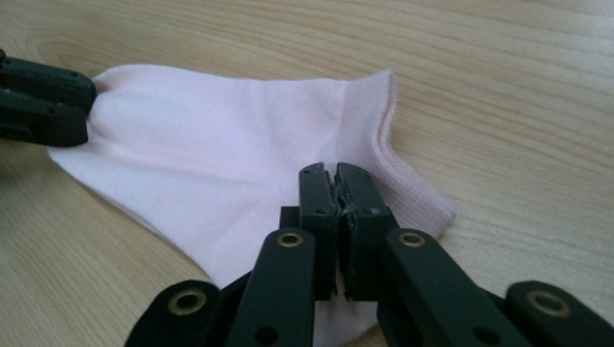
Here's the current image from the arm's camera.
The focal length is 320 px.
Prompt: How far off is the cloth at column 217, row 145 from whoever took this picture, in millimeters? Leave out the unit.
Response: 129

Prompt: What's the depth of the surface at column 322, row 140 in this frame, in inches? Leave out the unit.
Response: 4.3

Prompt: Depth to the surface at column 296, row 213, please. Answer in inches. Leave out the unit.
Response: 3.4

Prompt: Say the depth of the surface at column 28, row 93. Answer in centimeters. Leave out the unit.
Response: 15.6

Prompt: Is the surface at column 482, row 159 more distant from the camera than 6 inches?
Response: no

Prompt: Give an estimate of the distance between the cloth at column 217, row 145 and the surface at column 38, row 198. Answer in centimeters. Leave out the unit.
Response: 11.6

